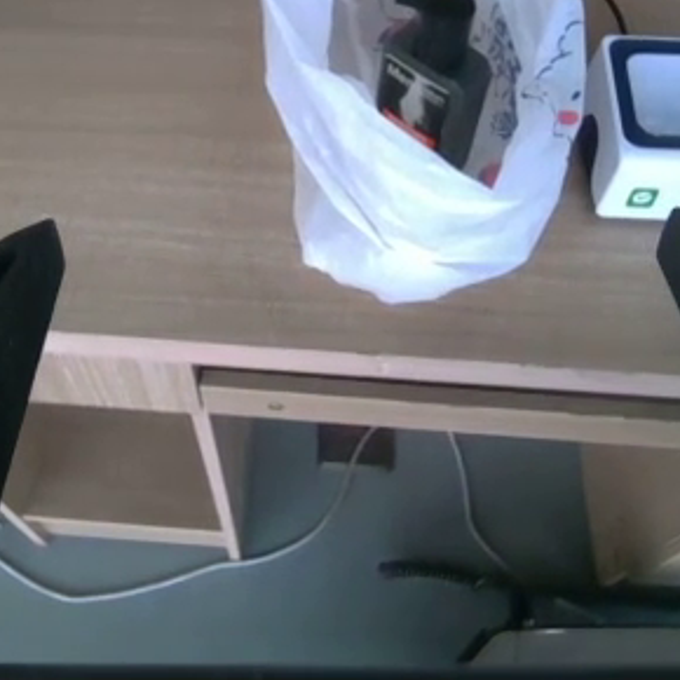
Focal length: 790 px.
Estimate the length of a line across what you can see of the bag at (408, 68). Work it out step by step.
True span ≈ 17.3 cm
Endpoints: (264, 73), (586, 62)
Span in pixels = √((586 - 264)² + (73 - 62)²) = 322 px
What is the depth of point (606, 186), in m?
0.475
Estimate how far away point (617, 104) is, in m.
0.469
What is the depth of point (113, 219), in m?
0.489
